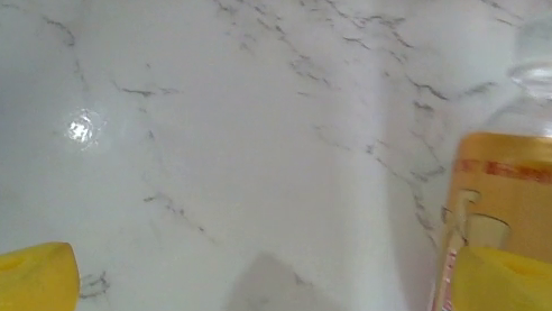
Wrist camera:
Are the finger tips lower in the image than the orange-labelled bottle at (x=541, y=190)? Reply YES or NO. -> YES
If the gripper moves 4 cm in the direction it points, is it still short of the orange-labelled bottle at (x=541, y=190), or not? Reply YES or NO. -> NO
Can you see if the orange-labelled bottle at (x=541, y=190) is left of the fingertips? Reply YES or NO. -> NO
